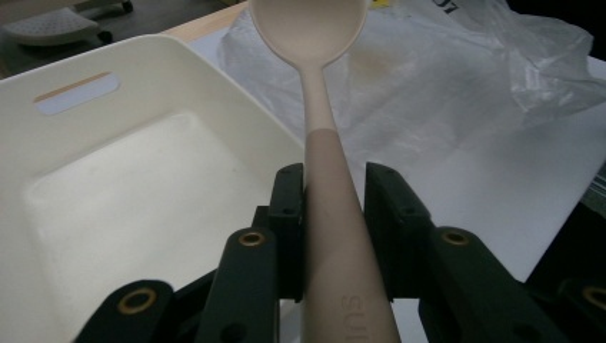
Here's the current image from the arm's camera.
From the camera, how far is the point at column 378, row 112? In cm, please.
approx. 37.1 cm

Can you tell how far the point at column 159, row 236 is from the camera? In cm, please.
approx. 26.9 cm

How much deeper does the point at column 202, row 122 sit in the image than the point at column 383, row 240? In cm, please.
approx. 26.3 cm

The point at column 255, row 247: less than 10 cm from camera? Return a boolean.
true

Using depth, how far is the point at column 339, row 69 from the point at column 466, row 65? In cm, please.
approx. 17.9 cm

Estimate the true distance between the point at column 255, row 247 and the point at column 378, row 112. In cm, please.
approx. 33.2 cm

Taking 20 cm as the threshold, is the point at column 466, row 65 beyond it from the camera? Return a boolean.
true

